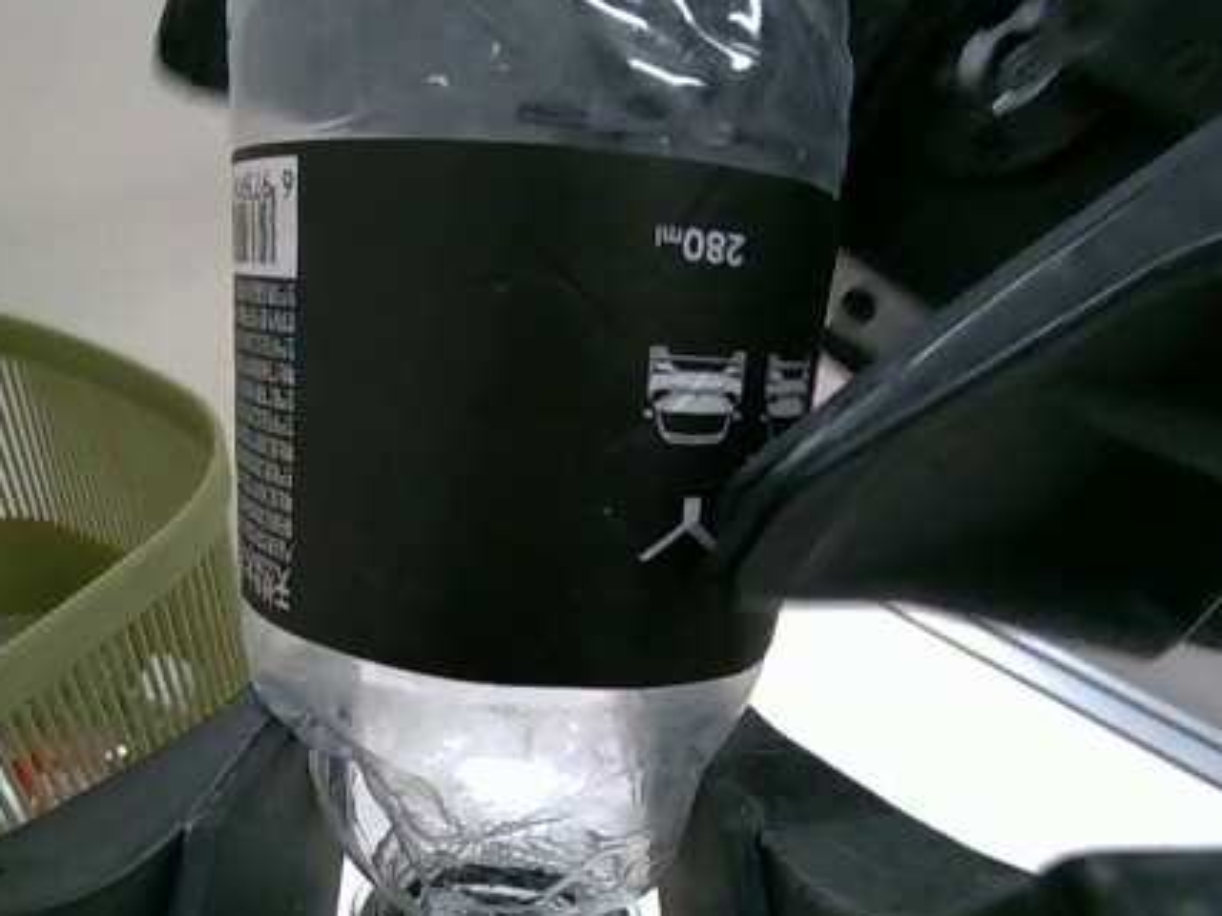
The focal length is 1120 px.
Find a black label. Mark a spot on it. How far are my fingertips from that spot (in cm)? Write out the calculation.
Where the fingertips would meet: at (499, 659), depth ≈ 14.9 cm
Black label: at (519, 356), depth ≈ 8.9 cm
Forward = object depth - fingertip depth = 8.9 - 14.9 = -6.0 cm
Right of the fingertips ≈ 0.4 cm
Down from the fingertips ≈ -3.1 cm
Total distance = √(forward² + right² + down²) = √((-6.0)² + 0.4² + (-3.1)²) = 6.8 cm
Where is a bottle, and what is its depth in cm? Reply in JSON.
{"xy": [545, 75], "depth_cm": 8.5}
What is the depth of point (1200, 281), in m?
0.096
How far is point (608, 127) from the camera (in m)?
0.086
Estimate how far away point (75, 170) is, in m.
0.609
